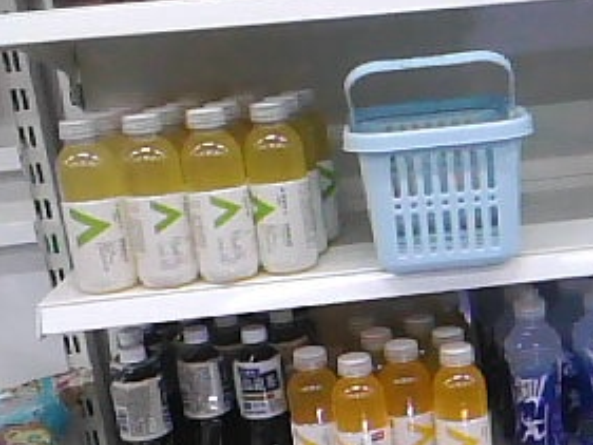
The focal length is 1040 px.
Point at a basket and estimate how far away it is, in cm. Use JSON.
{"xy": [440, 161], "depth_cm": 106.3}
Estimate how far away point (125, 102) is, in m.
1.40
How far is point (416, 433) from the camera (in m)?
1.24
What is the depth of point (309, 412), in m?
1.24
